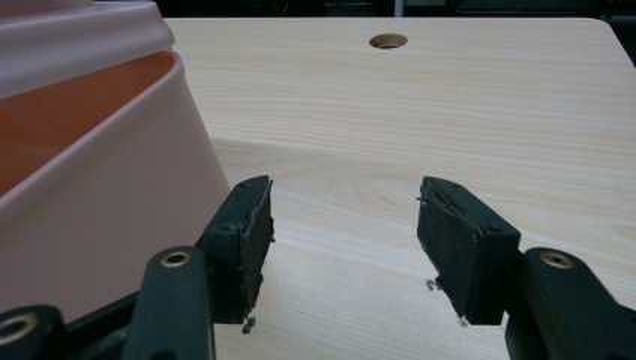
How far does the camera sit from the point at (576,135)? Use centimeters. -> 26 centimeters
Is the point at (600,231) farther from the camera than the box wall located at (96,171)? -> yes
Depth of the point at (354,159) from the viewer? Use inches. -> 11 inches
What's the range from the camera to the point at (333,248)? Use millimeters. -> 215 millimeters
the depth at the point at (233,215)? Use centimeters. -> 8 centimeters
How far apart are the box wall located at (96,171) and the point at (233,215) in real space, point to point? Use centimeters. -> 7 centimeters
